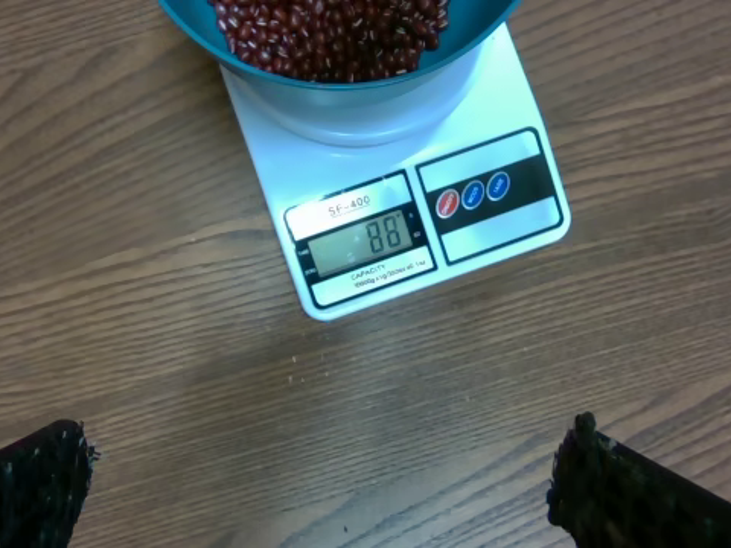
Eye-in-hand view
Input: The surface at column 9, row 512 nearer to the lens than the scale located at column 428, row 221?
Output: Yes
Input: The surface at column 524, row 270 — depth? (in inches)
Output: 11 in
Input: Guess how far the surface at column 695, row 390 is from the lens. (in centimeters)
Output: 29 cm
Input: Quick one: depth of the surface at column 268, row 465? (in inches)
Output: 11 in
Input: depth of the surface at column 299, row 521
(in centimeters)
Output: 27 cm
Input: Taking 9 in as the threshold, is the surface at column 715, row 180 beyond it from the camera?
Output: Yes
